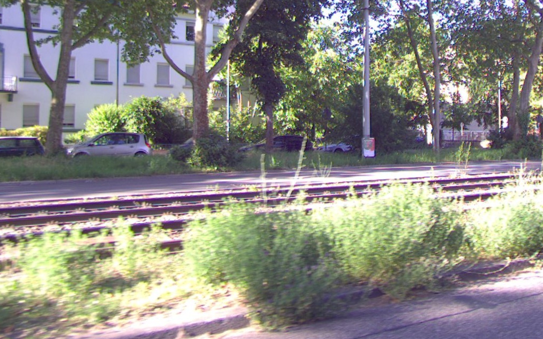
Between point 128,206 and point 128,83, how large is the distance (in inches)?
1252

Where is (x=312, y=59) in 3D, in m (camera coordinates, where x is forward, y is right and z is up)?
(41.24, 3.25, 8.41)

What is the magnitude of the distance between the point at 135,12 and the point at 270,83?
779 centimetres

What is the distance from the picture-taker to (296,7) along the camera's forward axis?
2684 cm

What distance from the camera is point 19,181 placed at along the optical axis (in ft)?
52.1

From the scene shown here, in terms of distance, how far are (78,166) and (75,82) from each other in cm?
2156

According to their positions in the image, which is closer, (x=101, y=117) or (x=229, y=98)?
(x=101, y=117)

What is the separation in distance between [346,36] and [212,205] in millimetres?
26949

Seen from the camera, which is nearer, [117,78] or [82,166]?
[82,166]

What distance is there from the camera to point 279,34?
2585 cm

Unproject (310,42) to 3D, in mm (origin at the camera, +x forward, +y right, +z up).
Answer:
(42056, 3138, 9914)

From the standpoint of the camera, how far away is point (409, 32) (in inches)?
1345

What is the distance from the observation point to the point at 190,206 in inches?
399

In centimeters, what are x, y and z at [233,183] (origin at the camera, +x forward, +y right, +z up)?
(1347, -94, -34)

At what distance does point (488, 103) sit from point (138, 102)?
54201 millimetres

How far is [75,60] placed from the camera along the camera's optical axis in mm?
37916

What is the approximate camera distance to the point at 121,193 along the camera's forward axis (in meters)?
12.0

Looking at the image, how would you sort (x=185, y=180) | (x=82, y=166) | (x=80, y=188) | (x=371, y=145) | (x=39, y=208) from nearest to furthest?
(x=39, y=208) < (x=80, y=188) < (x=185, y=180) < (x=82, y=166) < (x=371, y=145)

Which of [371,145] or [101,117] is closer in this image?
[371,145]

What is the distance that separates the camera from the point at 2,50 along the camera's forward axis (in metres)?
35.7

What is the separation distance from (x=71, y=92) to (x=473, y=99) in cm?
5516

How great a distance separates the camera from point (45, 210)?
914 cm

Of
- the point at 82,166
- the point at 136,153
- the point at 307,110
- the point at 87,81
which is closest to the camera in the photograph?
the point at 82,166
